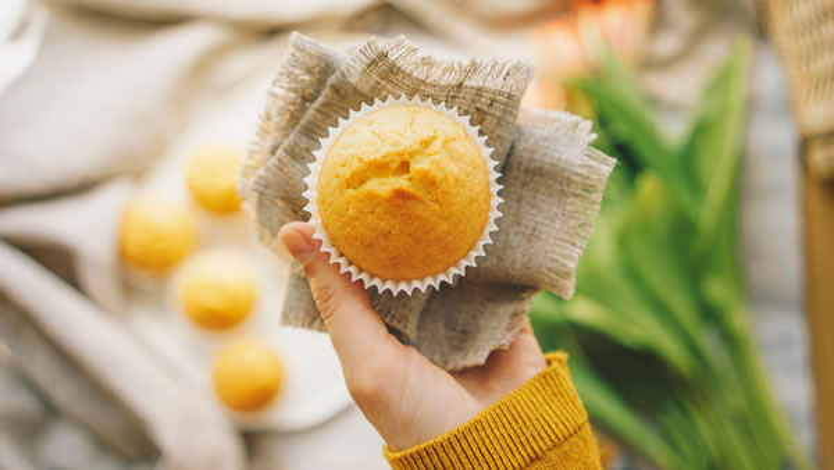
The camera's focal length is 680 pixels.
The physical width of the white paper cupcake liner at 410,282 comes out to 7.1 centimeters.
A grasp on the cupcake at 403,195 requires a jaw opening of about 6.4 centimeters.
The cupcake at 403,195 appears at a camera distance of 22.3 centimeters.
From the image, the width of the burlap cloth at 526,170 is estimated at 13.5 centimeters.
